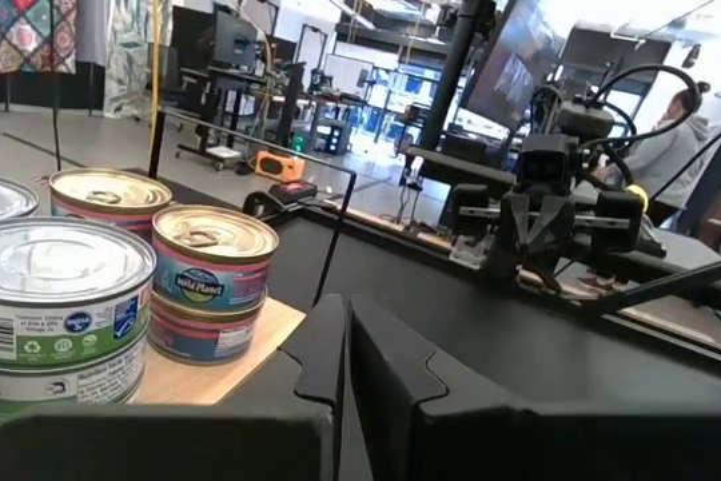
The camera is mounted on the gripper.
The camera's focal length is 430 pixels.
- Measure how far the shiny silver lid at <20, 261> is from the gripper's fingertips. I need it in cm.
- around 14.4 cm
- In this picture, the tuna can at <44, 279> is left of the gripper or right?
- left
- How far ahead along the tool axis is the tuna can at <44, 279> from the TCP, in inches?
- around 2.3 in
